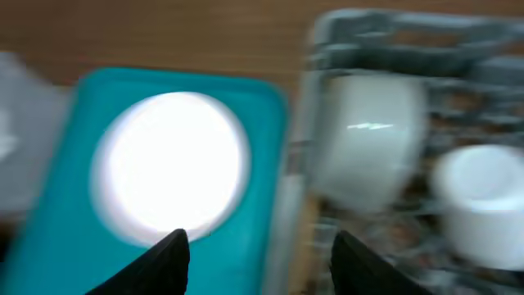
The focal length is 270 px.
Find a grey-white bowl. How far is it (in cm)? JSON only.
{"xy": [369, 143], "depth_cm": 17.1}
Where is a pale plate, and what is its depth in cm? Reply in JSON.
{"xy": [171, 167], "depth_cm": 33.0}
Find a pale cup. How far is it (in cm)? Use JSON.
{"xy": [484, 201], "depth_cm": 17.9}
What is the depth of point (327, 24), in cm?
24.8
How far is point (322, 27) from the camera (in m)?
0.248
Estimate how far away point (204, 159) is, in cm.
32.5
